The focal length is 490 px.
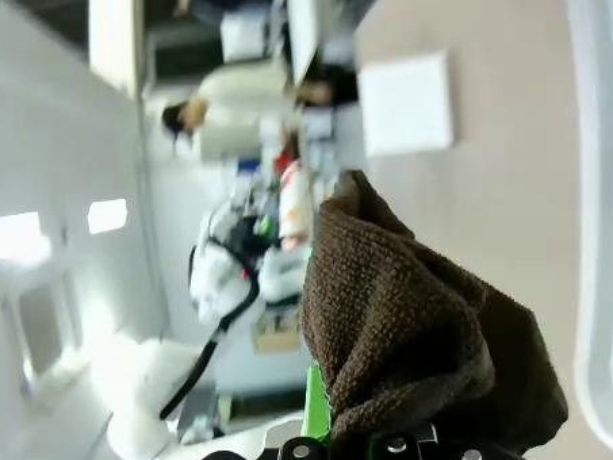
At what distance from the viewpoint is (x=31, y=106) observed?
307.4 cm

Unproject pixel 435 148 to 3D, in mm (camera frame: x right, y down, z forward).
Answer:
(167, -108, 626)

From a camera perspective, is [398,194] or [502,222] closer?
[502,222]

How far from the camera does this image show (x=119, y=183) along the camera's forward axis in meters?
4.957

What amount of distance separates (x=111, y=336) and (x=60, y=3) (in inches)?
158.37

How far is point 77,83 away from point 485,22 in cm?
437.5

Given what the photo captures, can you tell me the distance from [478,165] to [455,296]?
1.404ft

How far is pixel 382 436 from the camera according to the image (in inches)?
3.93

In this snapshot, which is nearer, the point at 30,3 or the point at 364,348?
the point at 364,348

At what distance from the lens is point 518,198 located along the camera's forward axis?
0.428 m

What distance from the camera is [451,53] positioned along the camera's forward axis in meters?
0.534

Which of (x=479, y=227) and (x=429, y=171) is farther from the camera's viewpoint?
(x=429, y=171)

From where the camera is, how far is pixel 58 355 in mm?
3094

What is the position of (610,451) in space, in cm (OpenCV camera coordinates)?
(23.2, 16.9, 30.0)

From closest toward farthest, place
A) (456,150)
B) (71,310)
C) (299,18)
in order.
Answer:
(456,150)
(299,18)
(71,310)

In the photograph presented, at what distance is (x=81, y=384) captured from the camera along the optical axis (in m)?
3.355

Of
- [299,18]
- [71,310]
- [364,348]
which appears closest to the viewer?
[364,348]

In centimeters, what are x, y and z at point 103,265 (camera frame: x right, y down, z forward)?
(-184.4, 31.4, 421.8)

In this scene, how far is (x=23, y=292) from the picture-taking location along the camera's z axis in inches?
108.44

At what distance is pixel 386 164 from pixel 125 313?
168.22 inches

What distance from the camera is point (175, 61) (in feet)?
18.074

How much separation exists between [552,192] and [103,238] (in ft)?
14.614

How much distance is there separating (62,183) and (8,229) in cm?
96.9
